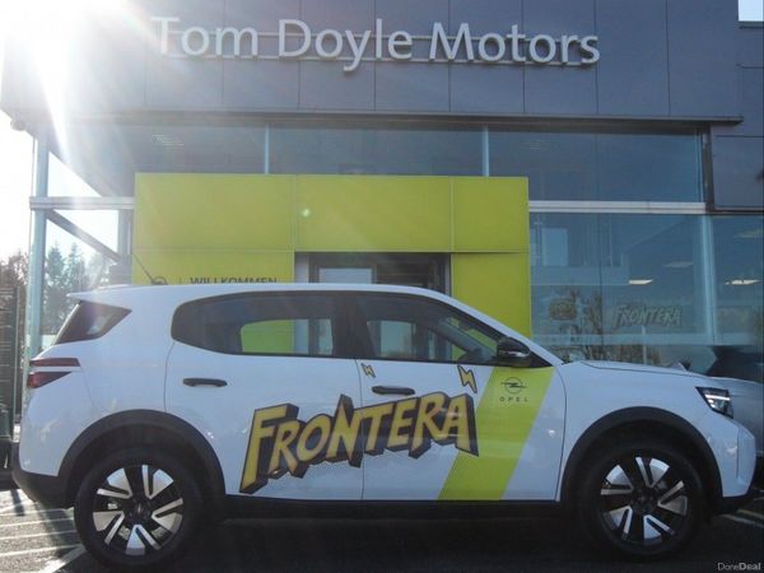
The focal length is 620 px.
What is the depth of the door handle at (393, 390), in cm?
327.3
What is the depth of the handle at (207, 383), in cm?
322.3
